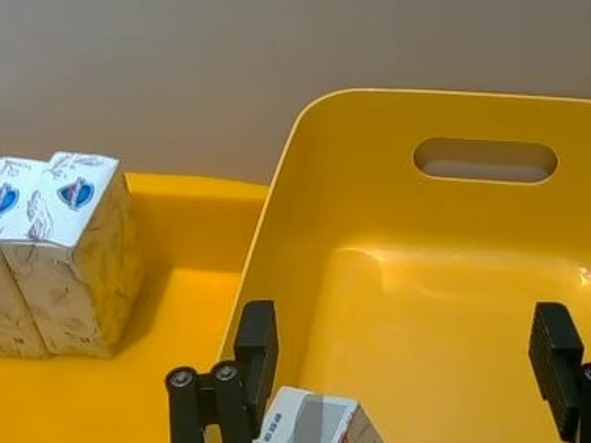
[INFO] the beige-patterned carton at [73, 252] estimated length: 11.0 centimeters.
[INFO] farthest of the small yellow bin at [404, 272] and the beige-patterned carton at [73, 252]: The small yellow bin.
